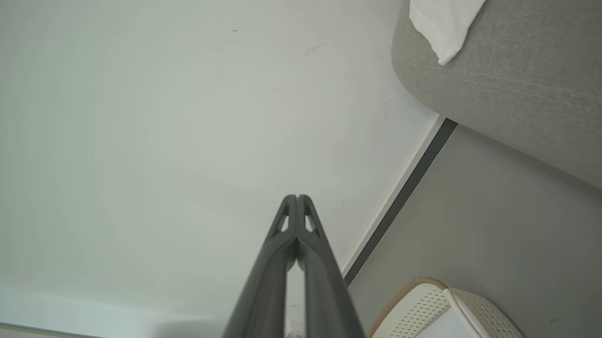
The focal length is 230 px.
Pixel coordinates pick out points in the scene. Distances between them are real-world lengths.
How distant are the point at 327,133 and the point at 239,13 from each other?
12.34 inches

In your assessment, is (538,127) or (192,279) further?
(192,279)

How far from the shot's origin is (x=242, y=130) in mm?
562

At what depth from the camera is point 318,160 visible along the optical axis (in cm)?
61.6

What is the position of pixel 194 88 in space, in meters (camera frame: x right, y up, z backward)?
(-0.238, 0.221, -0.509)

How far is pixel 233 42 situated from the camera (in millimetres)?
472

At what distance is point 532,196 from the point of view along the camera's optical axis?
41.1 centimetres

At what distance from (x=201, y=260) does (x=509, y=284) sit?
2.636 ft

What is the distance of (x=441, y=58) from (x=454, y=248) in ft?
1.534

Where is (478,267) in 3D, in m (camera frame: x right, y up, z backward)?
(0.382, -0.173, -0.478)

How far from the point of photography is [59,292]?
2.548 feet

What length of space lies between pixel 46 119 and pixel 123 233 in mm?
354

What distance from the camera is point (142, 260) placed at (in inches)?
29.03

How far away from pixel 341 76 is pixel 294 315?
0.870 meters

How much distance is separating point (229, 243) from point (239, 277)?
6.07 inches

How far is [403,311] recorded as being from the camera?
0.461 meters

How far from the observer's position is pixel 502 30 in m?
0.179

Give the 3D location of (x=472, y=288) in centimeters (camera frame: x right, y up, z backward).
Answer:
(37.0, -21.9, -47.6)

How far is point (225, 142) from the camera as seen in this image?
0.573 m

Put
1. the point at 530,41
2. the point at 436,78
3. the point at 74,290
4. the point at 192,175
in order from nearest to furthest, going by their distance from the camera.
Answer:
the point at 530,41 → the point at 436,78 → the point at 192,175 → the point at 74,290

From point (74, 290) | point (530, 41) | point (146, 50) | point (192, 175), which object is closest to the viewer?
point (530, 41)

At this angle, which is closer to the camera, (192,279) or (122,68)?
(122,68)

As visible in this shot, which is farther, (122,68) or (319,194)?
(319,194)
